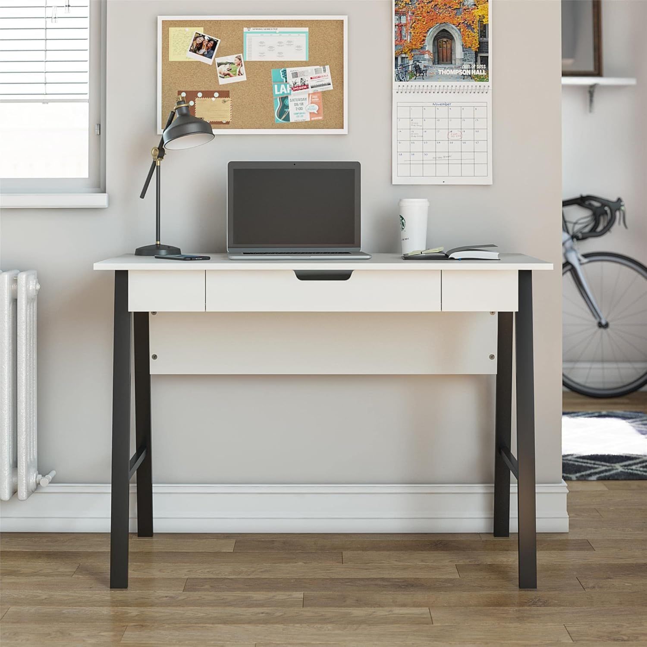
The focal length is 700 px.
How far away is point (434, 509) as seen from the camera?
2.14m

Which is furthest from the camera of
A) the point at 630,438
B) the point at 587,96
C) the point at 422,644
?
the point at 587,96

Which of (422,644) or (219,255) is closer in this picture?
(422,644)

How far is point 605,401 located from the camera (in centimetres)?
374

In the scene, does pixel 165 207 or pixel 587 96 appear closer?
pixel 165 207

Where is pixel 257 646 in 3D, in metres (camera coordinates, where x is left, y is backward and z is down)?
(0.14, -1.51, 0.70)

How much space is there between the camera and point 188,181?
2117 millimetres

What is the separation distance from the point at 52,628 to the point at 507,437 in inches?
51.8

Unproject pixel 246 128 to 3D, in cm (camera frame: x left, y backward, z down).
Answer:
(23, -209, -58)

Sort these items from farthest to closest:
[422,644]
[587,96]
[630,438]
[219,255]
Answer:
[587,96]
[630,438]
[219,255]
[422,644]

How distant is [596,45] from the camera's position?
12.4ft

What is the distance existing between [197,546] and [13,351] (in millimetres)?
787

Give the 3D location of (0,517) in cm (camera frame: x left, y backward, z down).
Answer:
(99, -213, 59)

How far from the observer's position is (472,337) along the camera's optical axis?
2068mm

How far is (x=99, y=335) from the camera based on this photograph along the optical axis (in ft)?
7.05

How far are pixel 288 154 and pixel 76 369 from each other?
3.05 ft

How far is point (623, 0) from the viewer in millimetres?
3783

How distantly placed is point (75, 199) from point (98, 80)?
381mm

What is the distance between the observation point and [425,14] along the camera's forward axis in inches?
81.5

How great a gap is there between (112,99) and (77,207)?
0.34 meters

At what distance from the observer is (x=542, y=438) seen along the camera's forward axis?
2162 millimetres

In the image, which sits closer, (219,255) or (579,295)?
(219,255)

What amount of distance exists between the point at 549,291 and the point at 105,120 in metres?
1.45
